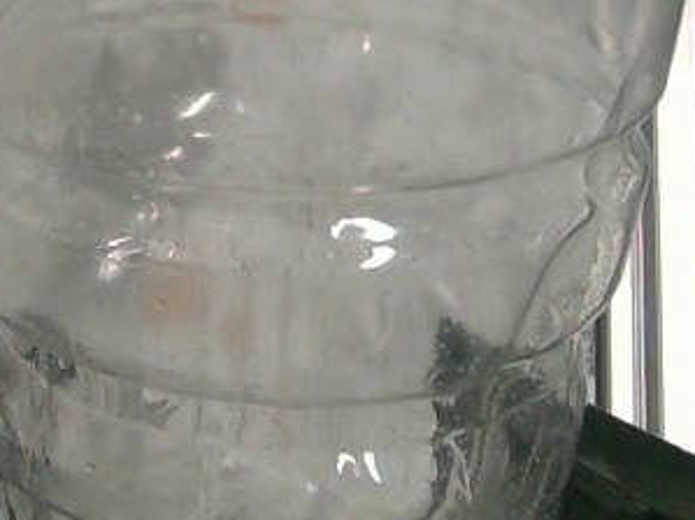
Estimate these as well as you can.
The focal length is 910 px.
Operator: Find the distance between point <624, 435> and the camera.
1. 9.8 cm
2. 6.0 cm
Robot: 1.
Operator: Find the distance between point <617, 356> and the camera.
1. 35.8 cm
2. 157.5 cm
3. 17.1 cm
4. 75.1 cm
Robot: 1.
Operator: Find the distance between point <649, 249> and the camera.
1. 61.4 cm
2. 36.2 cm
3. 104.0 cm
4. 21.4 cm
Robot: 2.
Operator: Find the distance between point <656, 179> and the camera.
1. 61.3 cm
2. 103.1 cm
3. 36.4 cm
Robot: 3.
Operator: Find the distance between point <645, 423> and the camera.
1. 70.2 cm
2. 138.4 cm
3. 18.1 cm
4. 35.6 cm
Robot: 4.
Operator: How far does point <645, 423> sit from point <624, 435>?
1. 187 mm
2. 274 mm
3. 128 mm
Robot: 2.
